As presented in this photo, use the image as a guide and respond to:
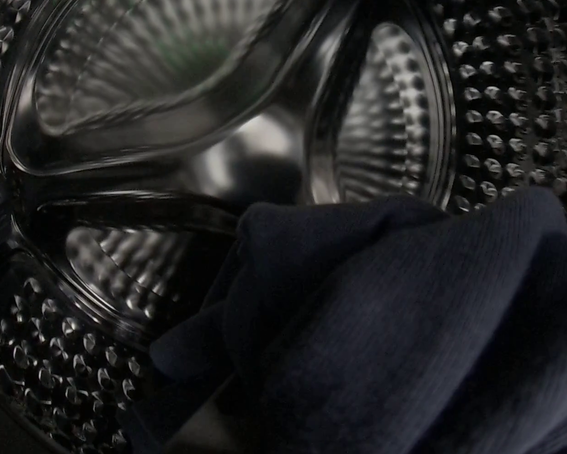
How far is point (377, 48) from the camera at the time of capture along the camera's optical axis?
196 mm

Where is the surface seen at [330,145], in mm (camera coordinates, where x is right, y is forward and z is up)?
(41, 197, 71)

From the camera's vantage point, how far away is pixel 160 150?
0.178 meters

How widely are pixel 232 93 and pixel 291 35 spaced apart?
0.241 ft

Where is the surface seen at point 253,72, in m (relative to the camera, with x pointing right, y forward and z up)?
(-0.026, 0.166, 0.121)

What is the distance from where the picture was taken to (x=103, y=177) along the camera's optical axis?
7.11 inches

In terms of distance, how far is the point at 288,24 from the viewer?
16.1 centimetres

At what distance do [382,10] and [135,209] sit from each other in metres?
0.313

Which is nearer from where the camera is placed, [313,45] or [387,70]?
[313,45]

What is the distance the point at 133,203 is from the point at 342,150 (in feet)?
0.635

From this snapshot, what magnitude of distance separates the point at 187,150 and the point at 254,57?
0.301 feet

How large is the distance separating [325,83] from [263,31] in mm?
70

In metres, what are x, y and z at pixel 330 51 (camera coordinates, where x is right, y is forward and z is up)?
(0.038, 0.172, 0.154)

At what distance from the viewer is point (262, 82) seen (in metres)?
0.169

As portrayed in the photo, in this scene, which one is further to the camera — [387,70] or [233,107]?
[387,70]

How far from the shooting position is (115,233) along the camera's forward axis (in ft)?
0.675

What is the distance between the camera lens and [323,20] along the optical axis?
16.4 centimetres

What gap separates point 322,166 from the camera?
0.197 meters

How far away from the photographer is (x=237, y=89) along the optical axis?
0.552 ft

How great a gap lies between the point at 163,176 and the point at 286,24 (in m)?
0.166

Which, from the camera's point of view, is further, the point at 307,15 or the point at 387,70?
the point at 387,70
